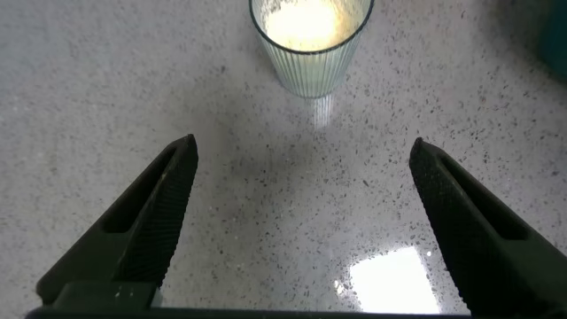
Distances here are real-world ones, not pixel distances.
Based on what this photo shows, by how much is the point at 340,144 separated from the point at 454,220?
0.19 metres

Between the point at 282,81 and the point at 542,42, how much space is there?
0.23 metres

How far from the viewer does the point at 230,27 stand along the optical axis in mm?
314

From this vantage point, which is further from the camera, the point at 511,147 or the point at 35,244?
the point at 35,244

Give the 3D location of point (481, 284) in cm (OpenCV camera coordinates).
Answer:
(5.7, 3.5, 7.9)

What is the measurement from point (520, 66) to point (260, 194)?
0.914ft

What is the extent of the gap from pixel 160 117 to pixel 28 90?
6.81 inches

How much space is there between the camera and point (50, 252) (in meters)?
0.30

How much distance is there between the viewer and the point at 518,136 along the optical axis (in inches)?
10.32

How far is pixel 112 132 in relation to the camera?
1.031 ft

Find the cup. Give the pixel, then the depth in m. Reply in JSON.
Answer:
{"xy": [309, 53], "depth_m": 0.188}

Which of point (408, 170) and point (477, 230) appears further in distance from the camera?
point (408, 170)

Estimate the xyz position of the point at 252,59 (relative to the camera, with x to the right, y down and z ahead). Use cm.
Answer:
(-2.7, -10.6, 30.6)

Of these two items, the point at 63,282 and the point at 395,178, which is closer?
the point at 63,282

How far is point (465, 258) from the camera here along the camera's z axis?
86mm

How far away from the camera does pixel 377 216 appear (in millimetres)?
269

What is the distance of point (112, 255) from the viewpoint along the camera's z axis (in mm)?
69

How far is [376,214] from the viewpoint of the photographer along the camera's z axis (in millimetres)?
269
